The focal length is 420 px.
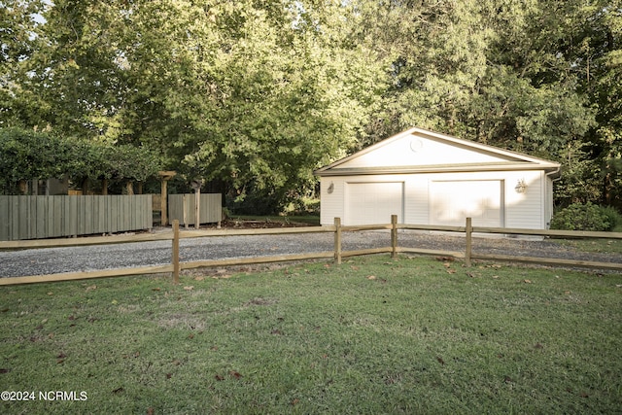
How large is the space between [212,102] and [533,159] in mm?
13557

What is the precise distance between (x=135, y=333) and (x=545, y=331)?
4576 millimetres

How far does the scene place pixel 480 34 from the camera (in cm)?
2342

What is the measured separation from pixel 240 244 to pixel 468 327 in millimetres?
9378

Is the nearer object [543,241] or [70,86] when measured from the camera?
[543,241]

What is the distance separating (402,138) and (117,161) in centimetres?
1162

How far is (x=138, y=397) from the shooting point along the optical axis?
3.23m

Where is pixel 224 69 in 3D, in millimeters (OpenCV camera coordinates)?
(-3732, -5988, 18078)

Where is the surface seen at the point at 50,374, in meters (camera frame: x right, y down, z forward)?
(-2.25, 1.44, 3.60)

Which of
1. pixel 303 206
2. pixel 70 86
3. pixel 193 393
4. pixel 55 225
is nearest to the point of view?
pixel 193 393

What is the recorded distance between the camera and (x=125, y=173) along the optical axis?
52.9 ft

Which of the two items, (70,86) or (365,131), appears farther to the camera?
(365,131)

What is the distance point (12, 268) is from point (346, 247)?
842 centimetres

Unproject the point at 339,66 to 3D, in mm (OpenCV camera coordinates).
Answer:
(1426, -7008, 20719)

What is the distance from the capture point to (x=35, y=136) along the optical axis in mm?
12969

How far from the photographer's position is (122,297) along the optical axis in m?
6.21

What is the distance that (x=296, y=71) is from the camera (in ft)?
65.7

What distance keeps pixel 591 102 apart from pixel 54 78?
99.5 ft

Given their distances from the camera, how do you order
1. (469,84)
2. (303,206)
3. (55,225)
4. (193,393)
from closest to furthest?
(193,393) < (55,225) < (469,84) < (303,206)

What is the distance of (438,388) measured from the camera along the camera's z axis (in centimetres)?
336

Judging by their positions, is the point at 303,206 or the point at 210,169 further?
the point at 303,206

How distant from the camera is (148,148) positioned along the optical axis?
61.9 ft

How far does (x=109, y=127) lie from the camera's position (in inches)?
755
